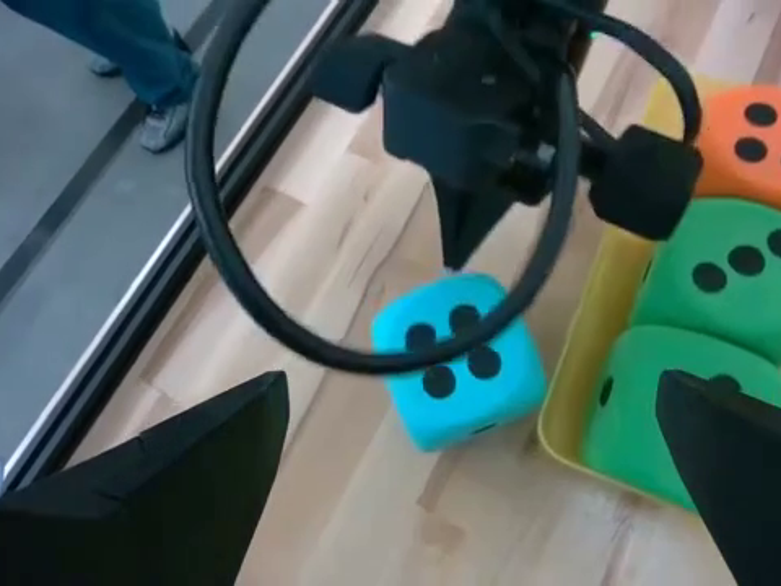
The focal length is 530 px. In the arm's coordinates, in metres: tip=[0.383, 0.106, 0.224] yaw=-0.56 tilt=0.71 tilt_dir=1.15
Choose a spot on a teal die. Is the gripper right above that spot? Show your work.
Teal die: at (472, 393)
Where the gripper would land: (491, 460)
Offset right in the image ≈ -0.007 m
Offset up in the image ≈ 0.029 m
Image right, in the arm's axes = (cos(yaw), sin(yaw)) = (cos(-0.56), sin(-0.56)) = (0.847, -0.531)
Image up, in the arm's axes = (-sin(yaw), cos(yaw)) = (0.531, 0.847)
Move = offset right × image right + offset up × image up = -0.007 × (0.847, -0.531) + 0.029 × (0.531, 0.847) = (0.009, 0.028) m
Goal = tip + move = (0.383, 0.106) + (0.009, 0.028) = (0.392, 0.134) m
Distance to move = √(0.009² + 0.028²) = 0.029 m
Lined up (within 0.02 m)? 0.029 ≥ 0.02, so no
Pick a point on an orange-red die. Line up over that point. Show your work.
Orange-red die: at (775, 139)
Where the gripper would land: (491, 460)
Offset right in the image ≈ 0.165 m
Offset up in the image ≈ 0.162 m
Image right, in the arm's axes = (cos(yaw), sin(yaw)) = (cos(-0.56), sin(-0.56)) = (0.847, -0.531)
Image up, in the arm's axes = (-sin(yaw), cos(yaw)) = (0.531, 0.847)
Move = offset right × image right + offset up × image up = 0.165 × (0.847, -0.531) + 0.162 × (0.531, 0.847) = (0.226, 0.050) m
Goal = tip + move = (0.383, 0.106) + (0.226, 0.050) = (0.609, 0.156) m
Distance to move = √(0.226² + 0.050²) = 0.231 m
Lined up already (within 0.02 m)? 0.231 ≥ 0.02, so no
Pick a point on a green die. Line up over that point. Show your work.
Green die: at (736, 277)
Where the gripper would land: (491, 460)
Offset right in the image ≈ 0.129 m
Offset up in the image ≈ 0.082 m
Image right, in the arm's axes = (cos(yaw), sin(yaw)) = (cos(-0.56), sin(-0.56)) = (0.847, -0.531)
Image up, in the arm's axes = (-sin(yaw), cos(yaw)) = (0.531, 0.847)
Move = offset right × image right + offset up × image up = 0.129 × (0.847, -0.531) + 0.082 × (0.531, 0.847) = (0.153, 0.001) m
Goal = tip + move = (0.383, 0.106) + (0.153, 0.001) = (0.536, 0.107) m
Distance to move = √(0.153² + 0.001²) = 0.153 m
Lined up already (within 0.02 m)? 0.153 ≥ 0.02, so no
